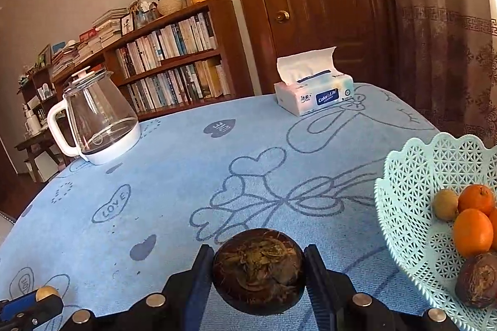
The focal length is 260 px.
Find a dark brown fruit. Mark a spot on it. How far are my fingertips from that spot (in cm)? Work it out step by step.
Where the fingertips would meet: pixel (258, 258), depth ≈ 12.9 cm
Dark brown fruit: pixel (260, 276), depth ≈ 10.1 cm
Ahead = object depth - fingertip depth = 10.1 - 12.9 = -2.8 cm
Right of the fingertips ≈ 0.0 cm
Down from the fingertips ≈ 0.0 cm
Distance = √(ahead² + right² + down²) = √((-2.8)² + 0.0² + 0.0²) = 2.8 cm
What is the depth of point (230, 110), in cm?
52.9
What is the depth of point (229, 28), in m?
1.146
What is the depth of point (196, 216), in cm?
28.3
